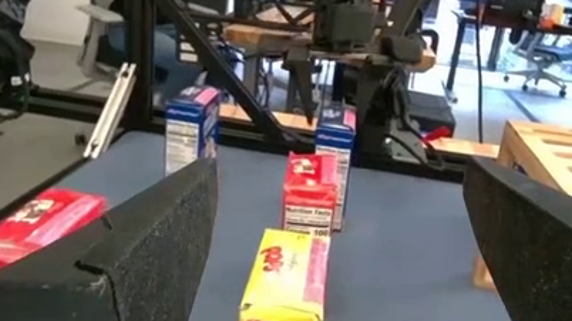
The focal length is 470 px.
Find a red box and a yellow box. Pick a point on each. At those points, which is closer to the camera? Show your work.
Red box: pixel (63, 208), depth: about 28.9 cm
Yellow box: pixel (281, 311), depth: about 22.9 cm
Comparison: 22.9 < 28.9
Answer: yellow box
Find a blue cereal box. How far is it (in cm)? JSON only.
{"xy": [335, 132], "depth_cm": 48.8}
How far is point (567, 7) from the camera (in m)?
4.09
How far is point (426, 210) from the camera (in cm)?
58.0
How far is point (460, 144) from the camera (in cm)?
78.4
